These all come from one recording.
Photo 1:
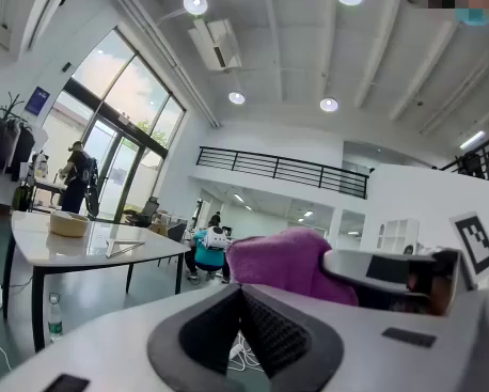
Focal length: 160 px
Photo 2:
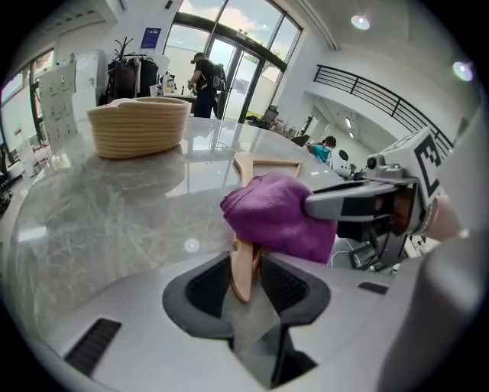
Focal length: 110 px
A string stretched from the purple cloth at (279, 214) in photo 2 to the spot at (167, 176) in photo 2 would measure 0.5ft.
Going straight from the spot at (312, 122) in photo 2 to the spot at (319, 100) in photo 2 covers 4.9ft.
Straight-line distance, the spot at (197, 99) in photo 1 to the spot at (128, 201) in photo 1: 13.1ft.
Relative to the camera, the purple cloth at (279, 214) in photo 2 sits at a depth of 0.4ft.
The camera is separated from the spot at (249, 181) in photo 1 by 17.7ft.
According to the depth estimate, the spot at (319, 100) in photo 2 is 11.5ft from the camera.
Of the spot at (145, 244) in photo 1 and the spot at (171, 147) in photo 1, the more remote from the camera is the spot at (171, 147) in photo 1.
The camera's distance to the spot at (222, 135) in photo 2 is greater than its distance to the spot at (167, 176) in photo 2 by 0.7ft.
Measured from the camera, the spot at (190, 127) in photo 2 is 1.1ft away.
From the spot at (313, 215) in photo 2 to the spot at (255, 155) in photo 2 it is 0.7ft.
